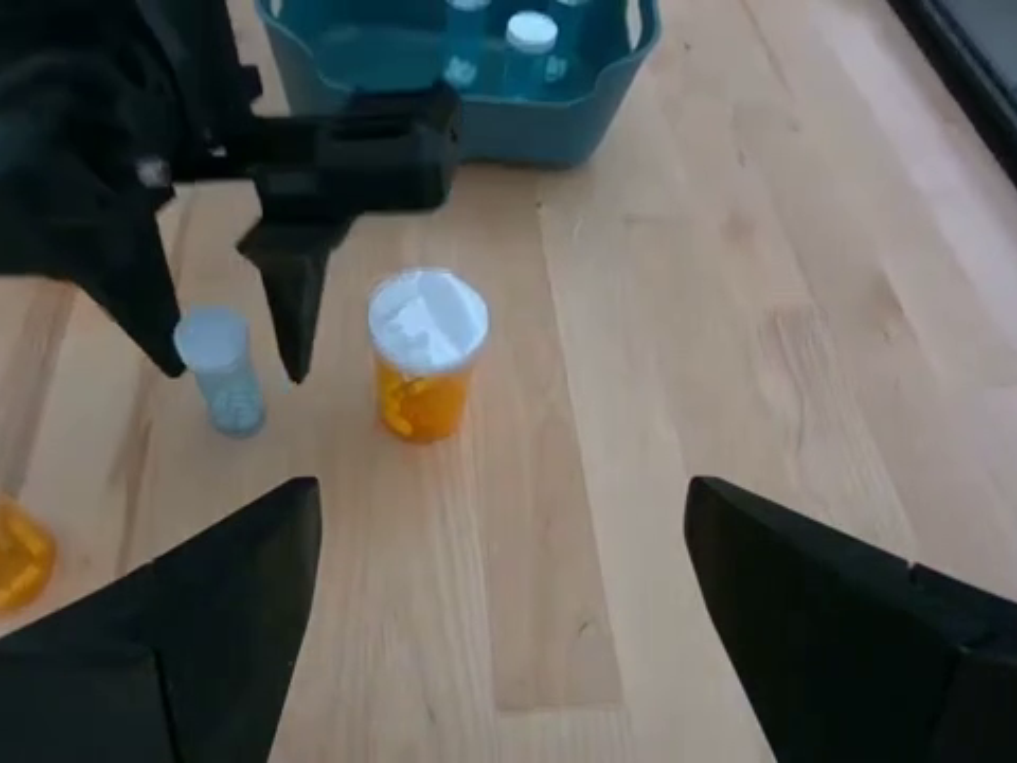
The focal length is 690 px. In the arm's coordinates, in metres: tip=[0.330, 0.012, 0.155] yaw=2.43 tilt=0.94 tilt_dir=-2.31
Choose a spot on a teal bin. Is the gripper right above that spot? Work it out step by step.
Teal bin: pixel (350, 43)
Going straight down, the gripper lands at: (446, 684)
Gap right in the image ≈ -0.060 m
Gap up in the image ≈ 0.380 m
Image right, in the arm's axes = (cos(yaw), sin(yaw)) = (cos(2.43), sin(2.43)) = (-0.757, 0.653)
Image up, in the arm's axes = (-sin(yaw), cos(yaw)) = (-0.653, -0.757)
Move = gap right × image right + gap up × image up = -0.060 × (-0.757, 0.653) + 0.380 × (-0.653, -0.757) = (-0.203, -0.327) m
New position = tip + move = (0.330, 0.012) + (-0.203, -0.327) = (0.127, -0.315) m
Length of the move = √((-0.203)² + (-0.327)²) = 0.385 m
Lined up (within 0.02 m)? 0.385 ≥ 0.02, so no
